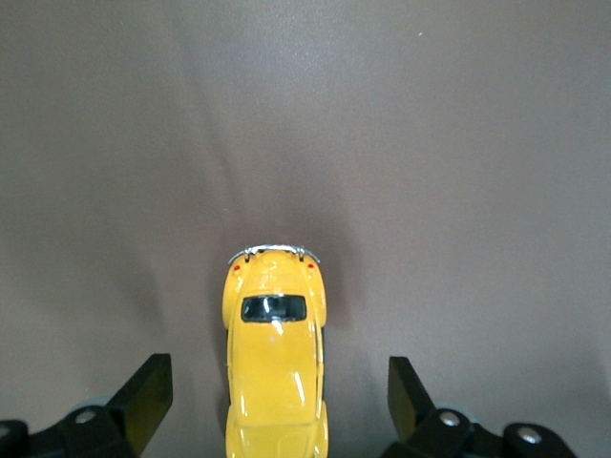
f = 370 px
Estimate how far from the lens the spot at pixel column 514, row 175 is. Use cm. 18.3cm
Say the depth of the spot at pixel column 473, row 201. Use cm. 18.2cm
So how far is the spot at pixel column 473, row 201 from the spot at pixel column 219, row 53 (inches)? 5.5in
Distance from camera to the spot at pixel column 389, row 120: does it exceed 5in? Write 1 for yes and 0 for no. 1
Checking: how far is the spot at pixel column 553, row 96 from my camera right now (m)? 0.181m
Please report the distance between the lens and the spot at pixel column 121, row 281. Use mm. 171mm
